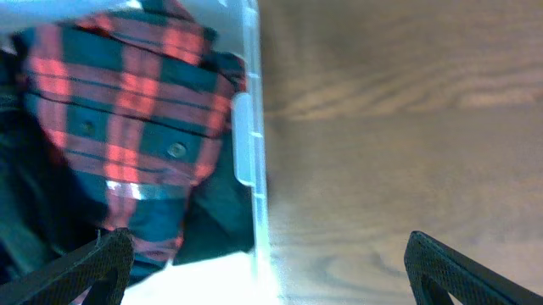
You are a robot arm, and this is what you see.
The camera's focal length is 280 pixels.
* **Euclidean distance the point at [489, 12] to the point at [250, 246] (mm):** 430
* **the point at [250, 246] vs the point at [182, 113] farther:** point at [250, 246]
* **camera-to-point at [135, 108] distance (mm):** 222
* **sensor-to-point at [489, 12] distance (mm):** 364
* **the point at [134, 280] or the point at [477, 13] farther away:** point at [477, 13]
